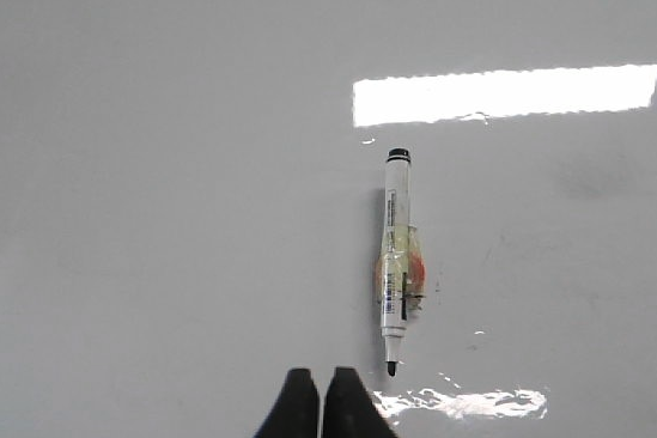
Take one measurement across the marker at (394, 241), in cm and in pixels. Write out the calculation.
Actual span ~ 13.7 cm
Opposite edges: (393, 375), (396, 149)
Span in the image = sqrt((396 - 393)**2 + (375 - 149)**2) = 226 px
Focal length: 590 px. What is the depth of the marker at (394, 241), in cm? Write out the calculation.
Depth = focal length * actual span / span in the image = 590 * 13.7 / 226 = 35.8 cm
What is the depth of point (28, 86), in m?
0.406
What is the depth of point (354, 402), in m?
0.099
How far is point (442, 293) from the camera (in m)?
0.358
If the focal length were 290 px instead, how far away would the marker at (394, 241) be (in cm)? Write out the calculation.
Depth = focal length * actual span / span in the image = 290 * 13.7 / 226 = 17.6 cm
